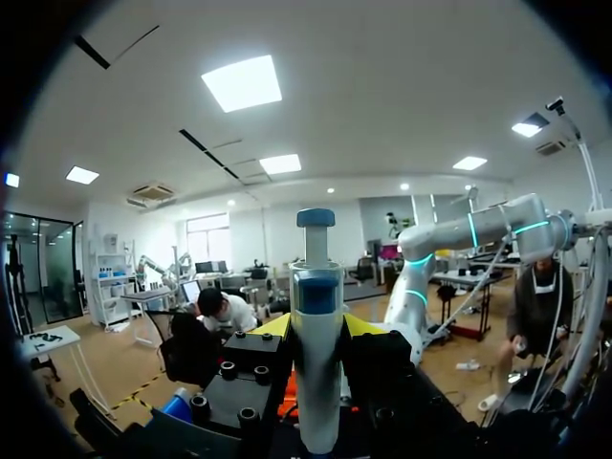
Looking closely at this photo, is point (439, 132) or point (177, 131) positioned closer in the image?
point (177, 131)

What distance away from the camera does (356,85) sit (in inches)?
56.97

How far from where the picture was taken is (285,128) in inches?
83.47

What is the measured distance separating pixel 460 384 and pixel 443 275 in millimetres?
1492

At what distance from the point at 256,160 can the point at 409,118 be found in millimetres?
2215

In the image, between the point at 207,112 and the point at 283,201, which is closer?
the point at 207,112

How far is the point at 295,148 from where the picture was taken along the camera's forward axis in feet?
8.669

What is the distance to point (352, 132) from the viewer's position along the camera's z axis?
2.319 metres

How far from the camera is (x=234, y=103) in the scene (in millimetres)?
1441

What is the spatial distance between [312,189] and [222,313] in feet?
11.310

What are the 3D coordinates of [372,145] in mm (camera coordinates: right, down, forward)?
(838, -1390, 2704)

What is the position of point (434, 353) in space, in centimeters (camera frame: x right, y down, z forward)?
(125.8, 120.7, 163.7)

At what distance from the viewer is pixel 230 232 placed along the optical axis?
5324 mm

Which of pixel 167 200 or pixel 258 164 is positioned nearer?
pixel 258 164

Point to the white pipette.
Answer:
(317, 382)

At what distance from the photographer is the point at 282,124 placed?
2028mm

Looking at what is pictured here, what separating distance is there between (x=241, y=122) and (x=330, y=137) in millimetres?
1156

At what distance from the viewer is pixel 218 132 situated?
1909 millimetres
